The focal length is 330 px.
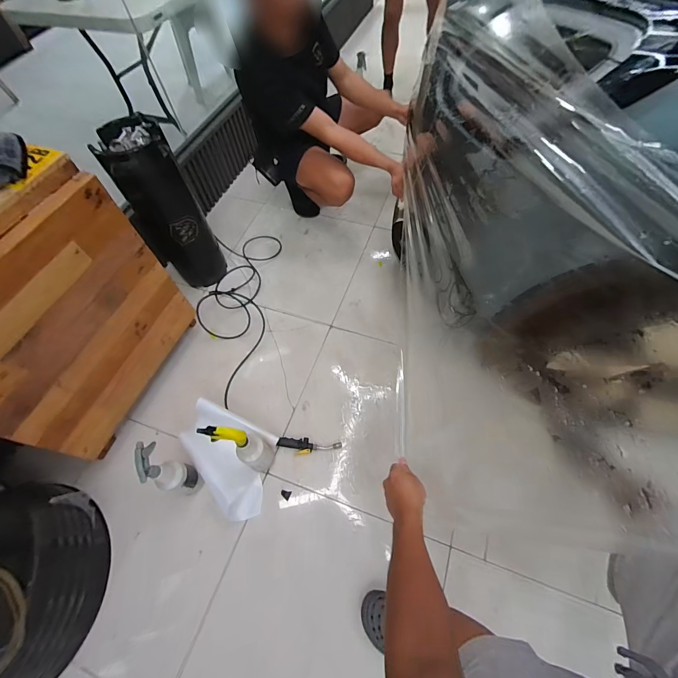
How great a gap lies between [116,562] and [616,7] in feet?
5.550

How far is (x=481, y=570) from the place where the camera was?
36.55 inches

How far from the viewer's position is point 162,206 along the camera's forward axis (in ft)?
3.908

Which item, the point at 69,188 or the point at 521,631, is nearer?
the point at 69,188

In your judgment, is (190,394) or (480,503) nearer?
(480,503)

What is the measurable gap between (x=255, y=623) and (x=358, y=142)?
1.528 m

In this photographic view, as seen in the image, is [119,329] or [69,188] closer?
[69,188]

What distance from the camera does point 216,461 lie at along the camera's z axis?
3.347 ft

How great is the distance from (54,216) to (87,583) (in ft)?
3.248

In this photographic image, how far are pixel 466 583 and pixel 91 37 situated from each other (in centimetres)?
241.9

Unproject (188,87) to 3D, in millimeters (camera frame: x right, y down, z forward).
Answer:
(-963, -1604, 2123)

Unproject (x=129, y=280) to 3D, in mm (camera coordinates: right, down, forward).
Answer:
(-620, -173, 984)

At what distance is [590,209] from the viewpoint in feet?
1.082

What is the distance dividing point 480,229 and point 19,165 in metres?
1.197

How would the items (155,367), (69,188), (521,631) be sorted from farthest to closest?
(155,367), (521,631), (69,188)

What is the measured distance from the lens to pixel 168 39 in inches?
76.26

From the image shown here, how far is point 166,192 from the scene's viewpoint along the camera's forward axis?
3.799 feet

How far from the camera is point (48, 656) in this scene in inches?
33.65

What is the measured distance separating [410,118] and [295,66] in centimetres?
57.8

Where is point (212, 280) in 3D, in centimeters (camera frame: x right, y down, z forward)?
(-56.0, -26.0, 146.7)

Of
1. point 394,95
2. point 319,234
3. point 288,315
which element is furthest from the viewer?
point 394,95

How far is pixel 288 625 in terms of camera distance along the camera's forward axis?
3.175 ft

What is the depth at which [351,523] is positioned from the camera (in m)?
1.088
